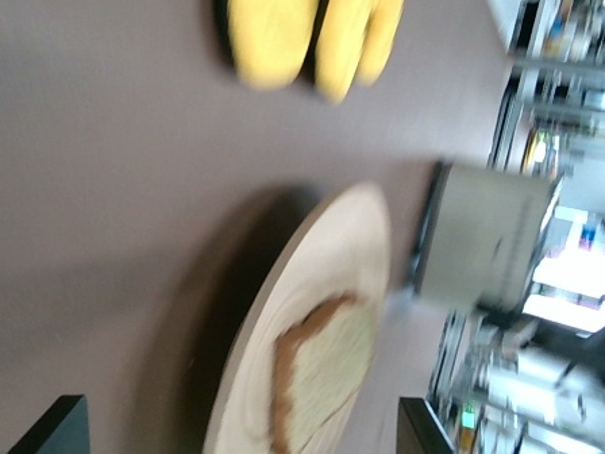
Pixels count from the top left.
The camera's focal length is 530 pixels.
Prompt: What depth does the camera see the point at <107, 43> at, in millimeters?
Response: 208 millimeters

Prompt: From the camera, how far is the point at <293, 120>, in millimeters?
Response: 372 millimeters

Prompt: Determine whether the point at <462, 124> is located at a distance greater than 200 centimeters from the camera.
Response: no

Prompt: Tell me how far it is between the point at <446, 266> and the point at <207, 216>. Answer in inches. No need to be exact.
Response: 25 inches

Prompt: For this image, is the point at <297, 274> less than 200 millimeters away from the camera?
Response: no

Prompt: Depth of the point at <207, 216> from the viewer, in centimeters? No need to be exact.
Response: 30 centimeters

